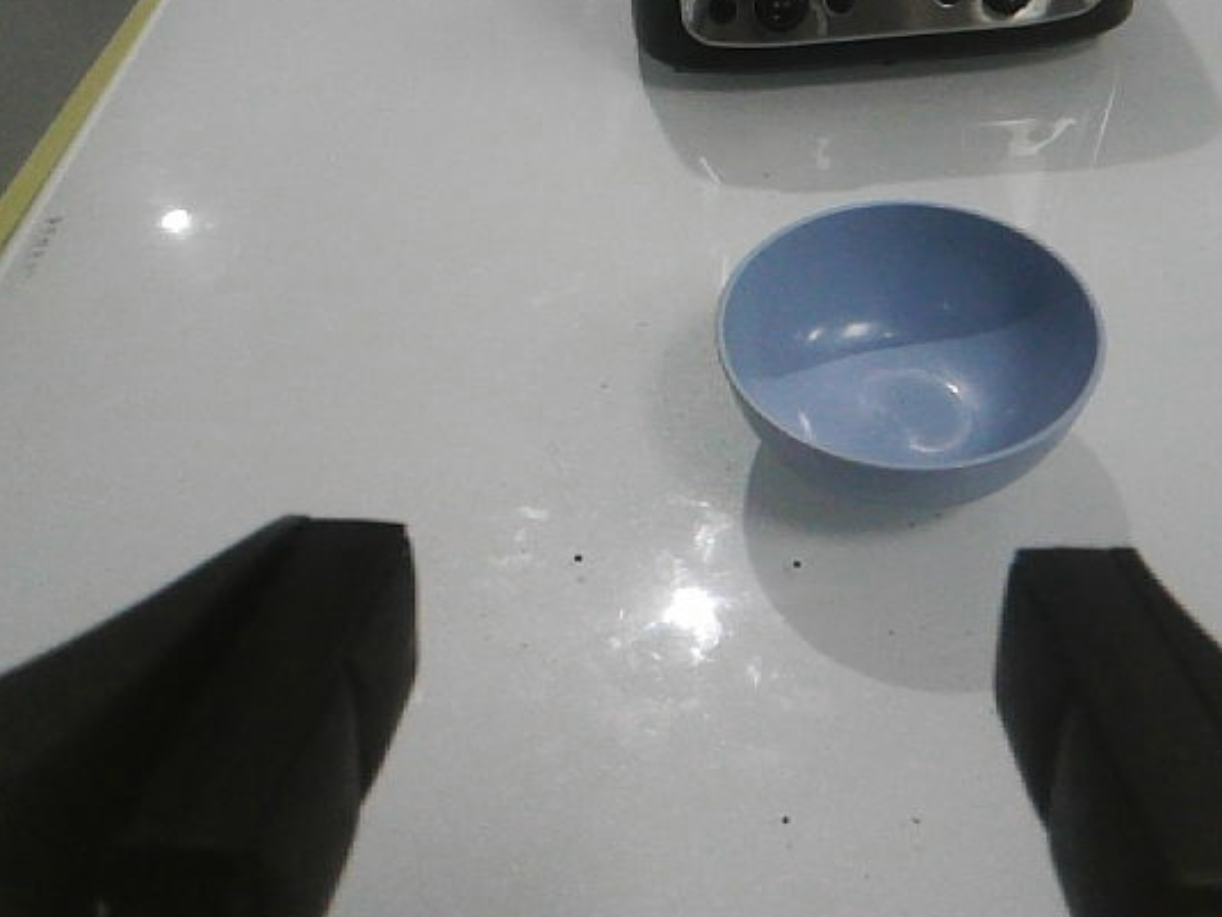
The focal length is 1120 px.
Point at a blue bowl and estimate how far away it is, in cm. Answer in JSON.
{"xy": [910, 347], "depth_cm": 45.2}
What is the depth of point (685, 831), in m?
0.331
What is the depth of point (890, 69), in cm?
60.4
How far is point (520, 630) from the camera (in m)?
0.380
